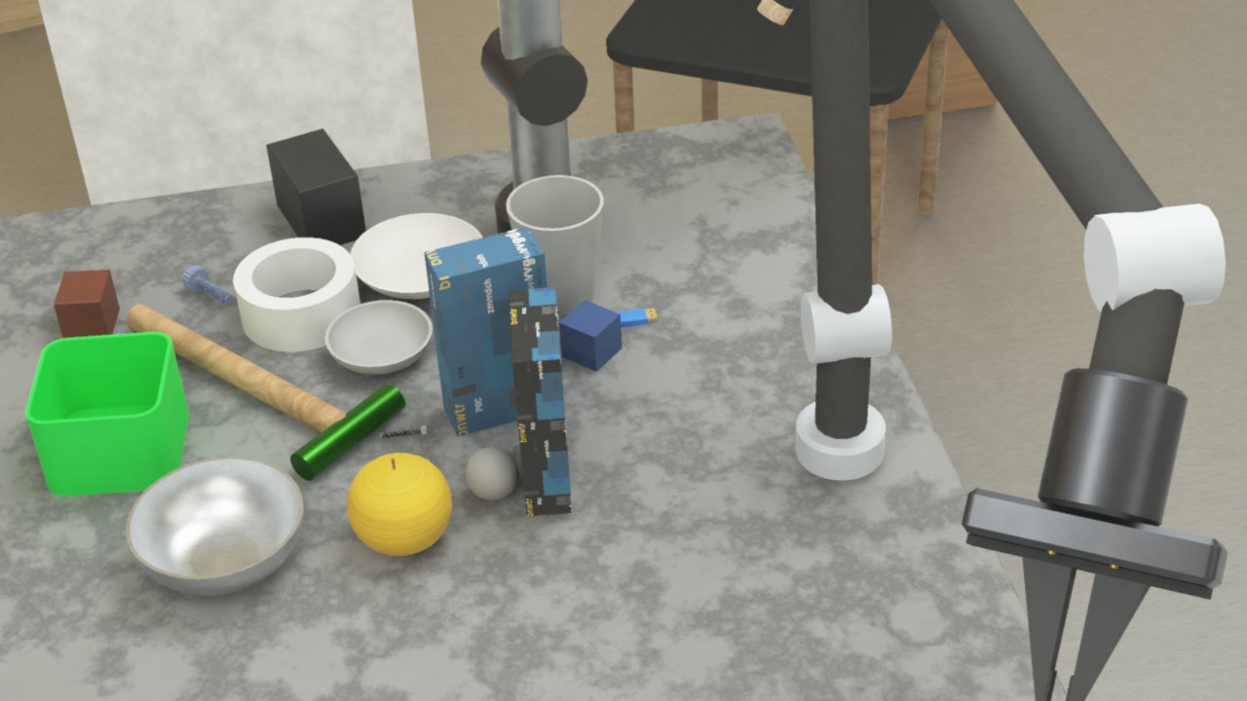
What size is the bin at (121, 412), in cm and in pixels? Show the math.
Physical size: about 13.0 cm
Edge pixels: (28, 419), (187, 408)
Apparent size = sqrt((187 - 28)^2 + (419 - 408)^2) = 159 px
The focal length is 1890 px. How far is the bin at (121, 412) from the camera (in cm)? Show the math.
Depth = focal length * physical size / apparent size = 1890 * 13.0 / 159 = 154.5 cm
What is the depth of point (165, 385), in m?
1.540
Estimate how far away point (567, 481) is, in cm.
149.2
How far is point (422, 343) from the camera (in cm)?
167.6
